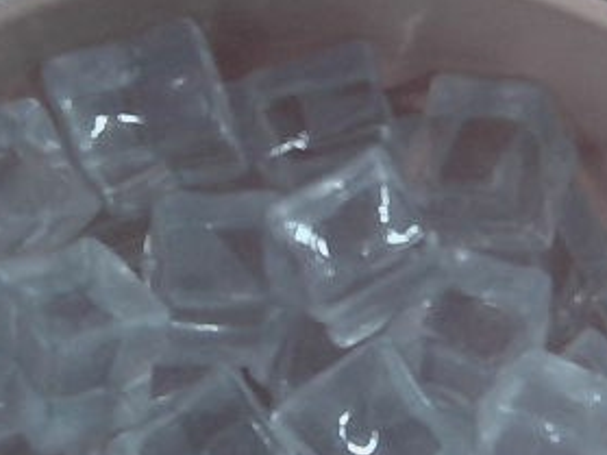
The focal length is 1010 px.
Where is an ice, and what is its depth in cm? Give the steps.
Location: (349, 238)
Edges: (282, 290), (419, 214)
Size in the image = √((419 − 282)² + (290 − 214)²) = 157 px
Physical size ≈ 2.5 cm
Depth = focal length × physical size / size in the image = 1010 × 2.5 / 157 = 16.1 cm
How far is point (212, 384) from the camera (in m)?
0.158
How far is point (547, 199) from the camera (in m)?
0.168
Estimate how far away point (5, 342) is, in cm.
15.1
